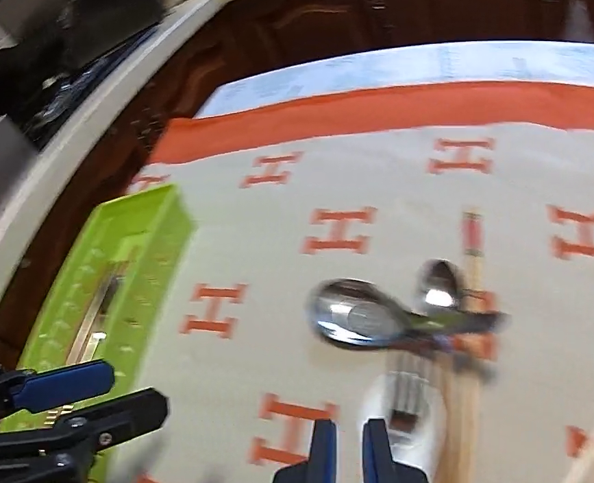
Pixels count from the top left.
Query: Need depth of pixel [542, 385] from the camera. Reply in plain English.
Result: The depth is 17.9 cm.
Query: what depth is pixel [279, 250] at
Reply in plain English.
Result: Roughly 31.8 cm from the viewpoint.
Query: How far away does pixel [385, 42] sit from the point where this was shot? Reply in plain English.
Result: Roughly 84.7 cm from the viewpoint.
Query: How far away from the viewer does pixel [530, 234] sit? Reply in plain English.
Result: 24.1 cm, roughly.
